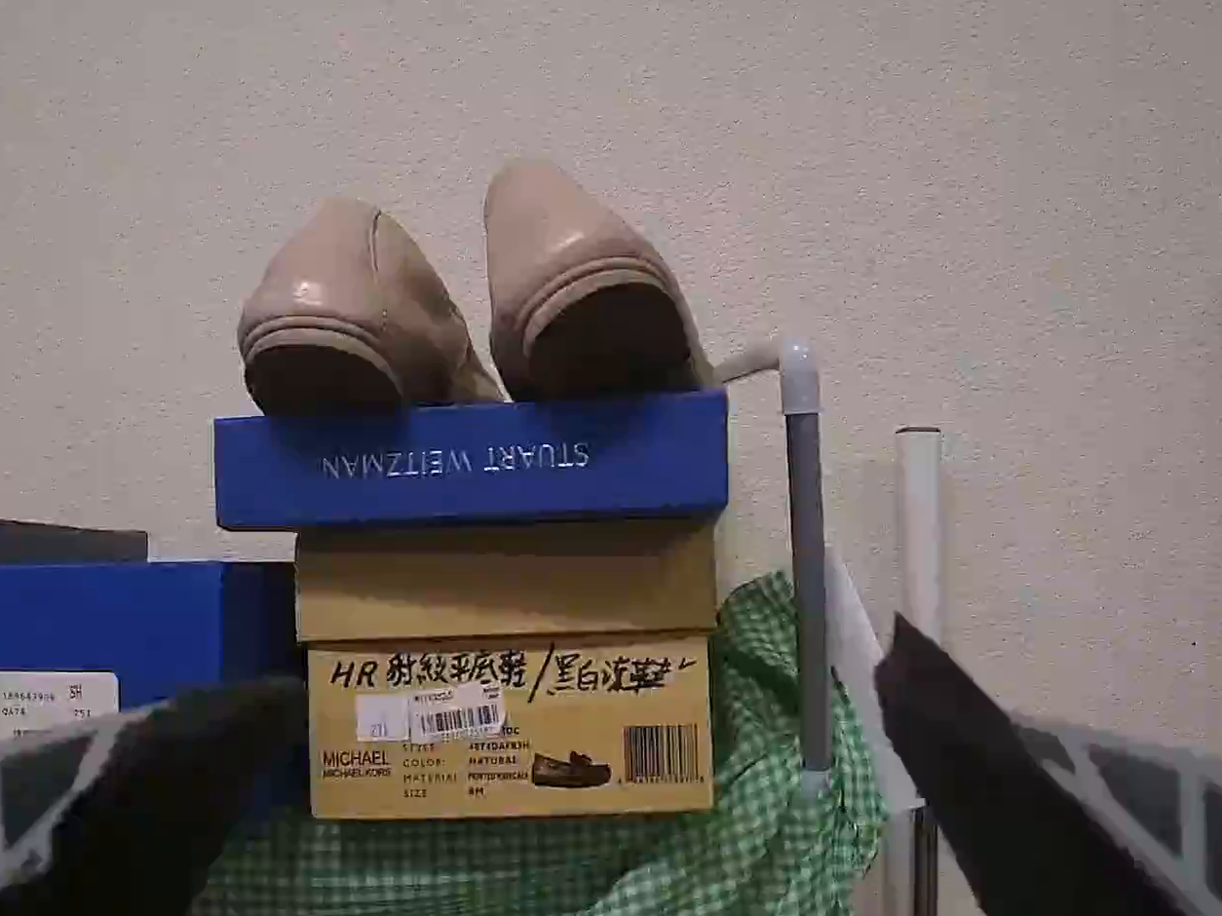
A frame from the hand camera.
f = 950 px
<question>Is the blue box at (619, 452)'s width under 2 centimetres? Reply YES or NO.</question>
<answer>NO</answer>
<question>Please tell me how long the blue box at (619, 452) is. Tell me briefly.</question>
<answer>Probably 16.6 centimetres.</answer>
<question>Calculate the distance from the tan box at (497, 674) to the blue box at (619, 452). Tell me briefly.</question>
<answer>Somewhere around 9.4 centimetres.</answer>
